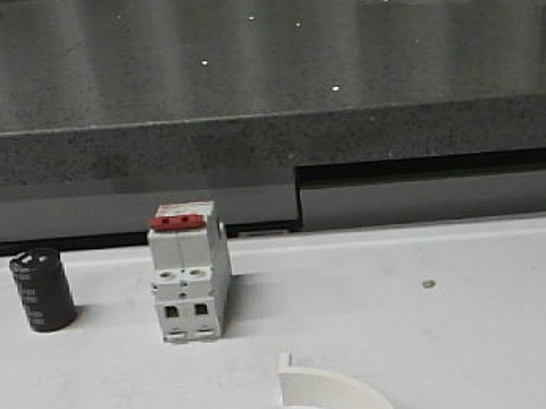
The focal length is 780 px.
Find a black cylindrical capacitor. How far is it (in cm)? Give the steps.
Location: (40, 275)
Endpoints: (31, 250), (57, 329)
Span in pixels = sqrt((57 - 31)**2 + (329 - 250)**2) = 83 px
True span ~ 5.2 cm
Depth = focal length * true span / span in pixels = 780 * 5.2 / 83 = 48.9 cm
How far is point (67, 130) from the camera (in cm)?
53.4
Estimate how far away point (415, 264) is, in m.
0.527
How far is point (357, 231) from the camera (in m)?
0.581
